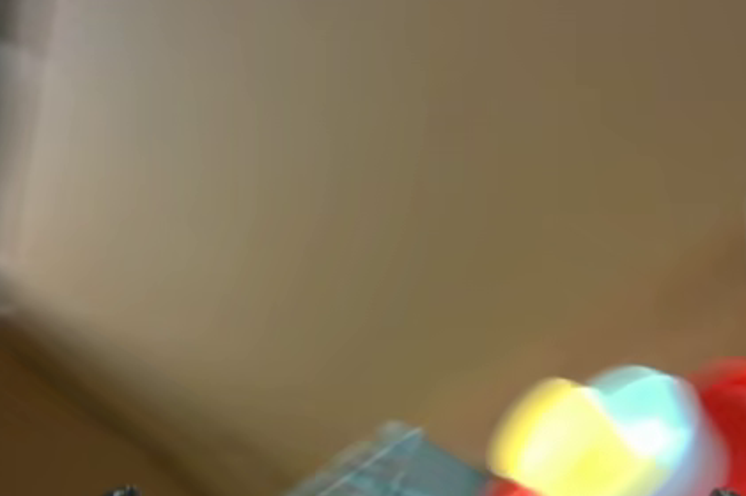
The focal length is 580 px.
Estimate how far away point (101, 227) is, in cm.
84.1
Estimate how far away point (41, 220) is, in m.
0.87
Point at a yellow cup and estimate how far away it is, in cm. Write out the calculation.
Pixel: (560, 450)
Opposite edges: (534, 491), (612, 421)
Span in the image = sqrt((612 - 534)^2 + (491 - 421)^2) = 105 px
Physical span: about 6.5 cm
Depth = focal length * physical span / span in the image = 580 * 6.5 / 105 = 35.9 cm
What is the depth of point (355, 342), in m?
0.82
